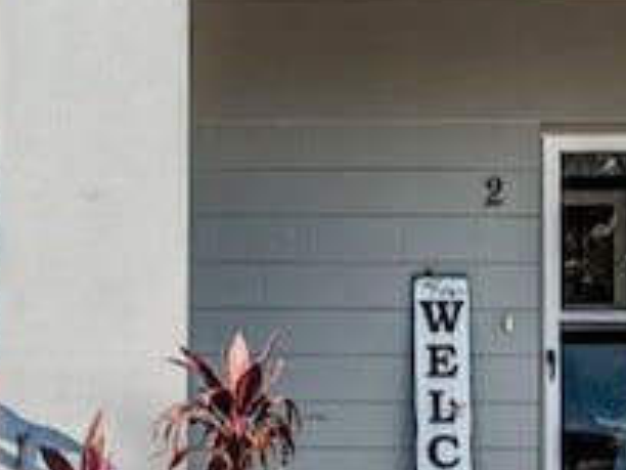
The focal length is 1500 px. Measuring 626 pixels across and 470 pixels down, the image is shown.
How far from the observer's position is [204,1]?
587cm

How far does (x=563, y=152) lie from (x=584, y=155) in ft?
0.29

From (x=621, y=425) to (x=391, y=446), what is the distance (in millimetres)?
916

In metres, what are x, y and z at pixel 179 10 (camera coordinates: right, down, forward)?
(-0.37, -0.62, 4.15)

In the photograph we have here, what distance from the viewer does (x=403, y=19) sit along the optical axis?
233 inches

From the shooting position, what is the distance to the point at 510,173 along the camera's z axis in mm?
5956

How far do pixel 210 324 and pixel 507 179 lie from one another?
4.16 feet

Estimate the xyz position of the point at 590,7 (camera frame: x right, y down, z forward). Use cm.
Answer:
(104, -86, 599)

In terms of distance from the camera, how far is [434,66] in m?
5.93

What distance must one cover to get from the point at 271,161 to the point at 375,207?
1.44 feet

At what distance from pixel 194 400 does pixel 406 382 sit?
1.91 metres

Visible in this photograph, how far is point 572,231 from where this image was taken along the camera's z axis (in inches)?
239

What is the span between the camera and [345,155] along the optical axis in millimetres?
5897

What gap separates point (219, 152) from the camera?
5848mm

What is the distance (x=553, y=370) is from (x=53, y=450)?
2.61 metres

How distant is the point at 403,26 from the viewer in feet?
19.5

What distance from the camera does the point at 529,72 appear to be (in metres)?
5.96

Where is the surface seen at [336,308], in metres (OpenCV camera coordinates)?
(0.08, 0.29, 5.88)
